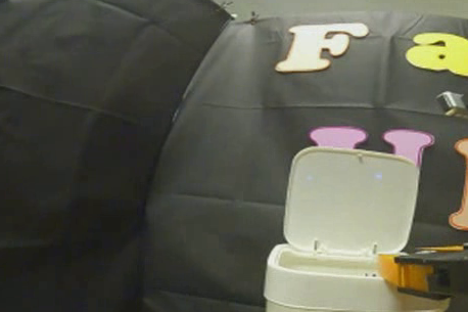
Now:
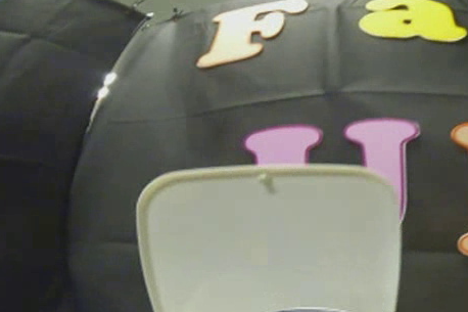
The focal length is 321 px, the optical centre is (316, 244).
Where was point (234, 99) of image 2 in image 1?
[303, 101]
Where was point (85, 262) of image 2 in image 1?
[158, 209]
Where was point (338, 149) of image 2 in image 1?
[377, 147]
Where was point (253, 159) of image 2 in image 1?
[316, 146]
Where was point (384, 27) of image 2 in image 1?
[424, 59]
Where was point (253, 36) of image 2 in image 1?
[323, 52]
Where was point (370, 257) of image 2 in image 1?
[401, 199]
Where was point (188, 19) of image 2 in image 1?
[265, 25]
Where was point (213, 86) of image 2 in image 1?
[287, 87]
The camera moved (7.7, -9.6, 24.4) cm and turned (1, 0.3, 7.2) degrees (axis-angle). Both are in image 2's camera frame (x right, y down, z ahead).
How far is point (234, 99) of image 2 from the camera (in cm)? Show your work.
In image 1: (303, 101)
Lens distortion: too large to triangulate
Estimated depth ≈ 59.8 cm
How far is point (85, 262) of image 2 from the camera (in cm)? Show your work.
In image 1: (158, 209)
Lens distortion: too large to triangulate
Estimated depth ≈ 65.9 cm
